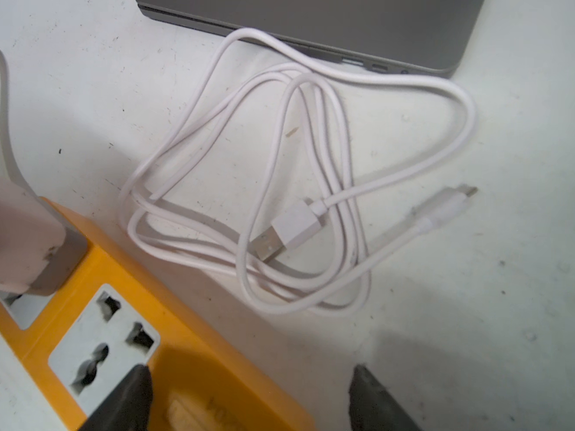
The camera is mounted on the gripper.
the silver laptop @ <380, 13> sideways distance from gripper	7.2 cm to the right.
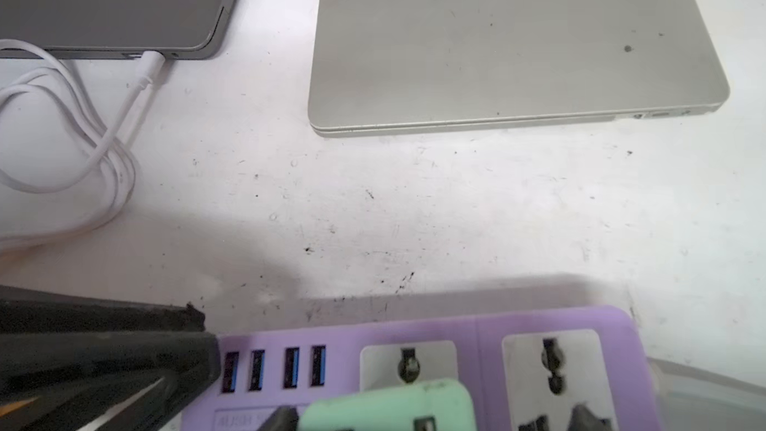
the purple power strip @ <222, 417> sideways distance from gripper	6.9 cm to the left.
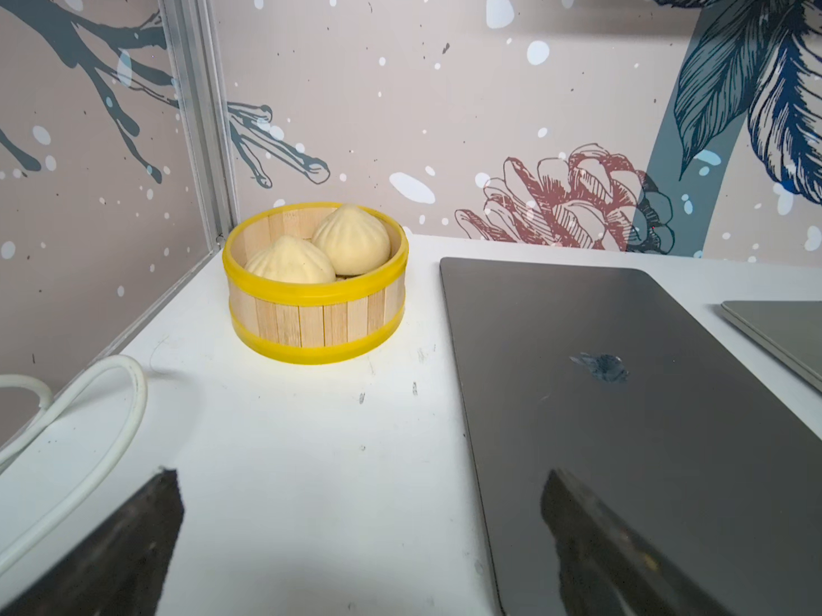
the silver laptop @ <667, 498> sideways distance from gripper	16.3 cm to the right.
